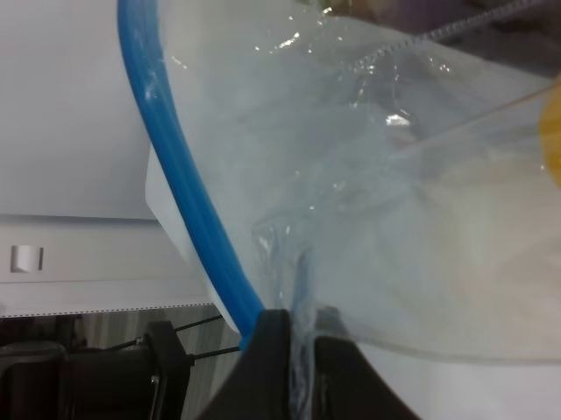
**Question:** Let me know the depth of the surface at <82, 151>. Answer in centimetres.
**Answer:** About 86.2 centimetres.

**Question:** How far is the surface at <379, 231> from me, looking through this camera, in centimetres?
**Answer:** Roughly 32.4 centimetres from the viewpoint.

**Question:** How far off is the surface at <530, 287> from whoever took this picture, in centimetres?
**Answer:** Maybe 26.7 centimetres.

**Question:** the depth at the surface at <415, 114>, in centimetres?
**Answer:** It's about 32.6 centimetres away.

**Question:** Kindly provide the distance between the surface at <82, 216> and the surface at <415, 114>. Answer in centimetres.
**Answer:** That's roughly 75.8 centimetres.

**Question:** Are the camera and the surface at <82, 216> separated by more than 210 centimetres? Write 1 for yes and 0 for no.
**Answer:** 0

